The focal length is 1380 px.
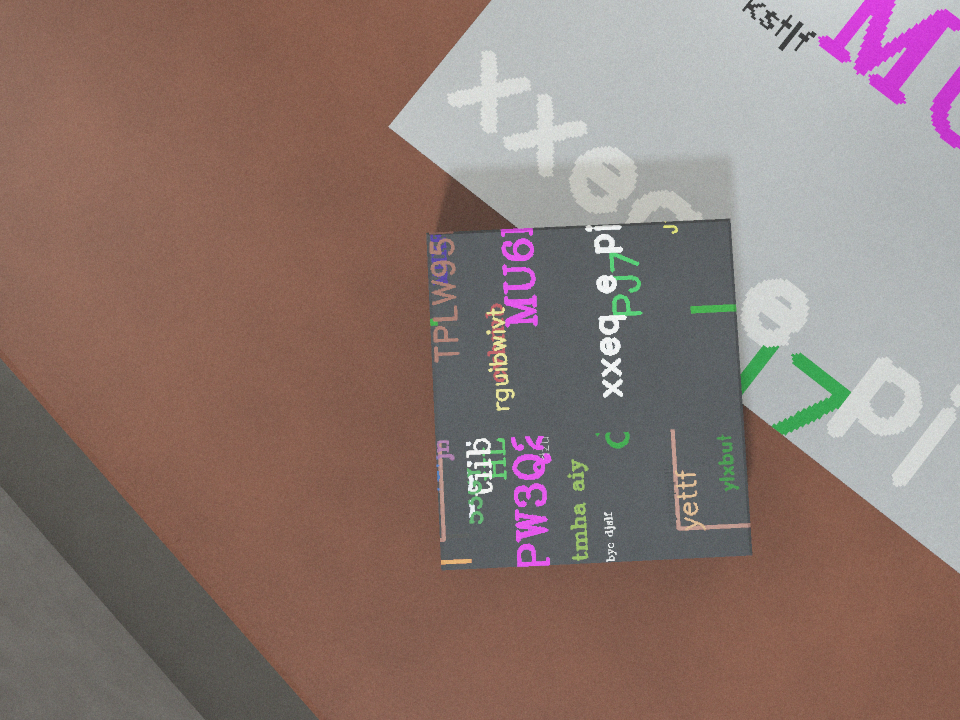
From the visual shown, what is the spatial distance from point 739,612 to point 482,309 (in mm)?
104

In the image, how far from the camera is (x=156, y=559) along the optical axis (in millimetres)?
1267

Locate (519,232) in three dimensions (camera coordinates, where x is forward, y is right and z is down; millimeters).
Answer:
(330, 9, -31)

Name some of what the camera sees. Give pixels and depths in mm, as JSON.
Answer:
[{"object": "box", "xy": [587, 394], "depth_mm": 326}]

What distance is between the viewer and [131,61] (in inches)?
14.35

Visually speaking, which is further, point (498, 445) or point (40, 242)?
point (40, 242)

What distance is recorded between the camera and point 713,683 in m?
0.35

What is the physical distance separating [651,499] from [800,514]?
0.171 ft

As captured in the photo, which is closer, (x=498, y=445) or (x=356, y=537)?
(x=498, y=445)

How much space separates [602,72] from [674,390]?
9.2 centimetres

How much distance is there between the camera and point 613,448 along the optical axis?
325 mm

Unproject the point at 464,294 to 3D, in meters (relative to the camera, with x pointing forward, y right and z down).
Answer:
(0.328, -0.004, -0.016)

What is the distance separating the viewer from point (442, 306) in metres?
0.33

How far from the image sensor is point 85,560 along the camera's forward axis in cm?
126.7

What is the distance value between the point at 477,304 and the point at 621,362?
0.04 m

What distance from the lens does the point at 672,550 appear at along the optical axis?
1.059 feet

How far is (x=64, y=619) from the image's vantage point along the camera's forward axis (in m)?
1.14
